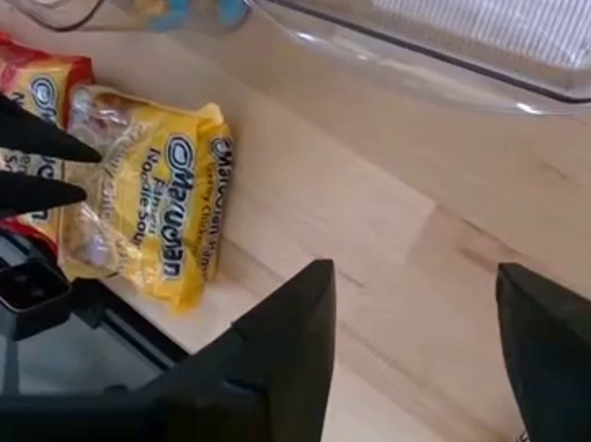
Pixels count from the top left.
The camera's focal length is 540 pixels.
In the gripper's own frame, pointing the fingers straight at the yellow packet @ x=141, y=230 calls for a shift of 6 inches to the left and 3 inches down.
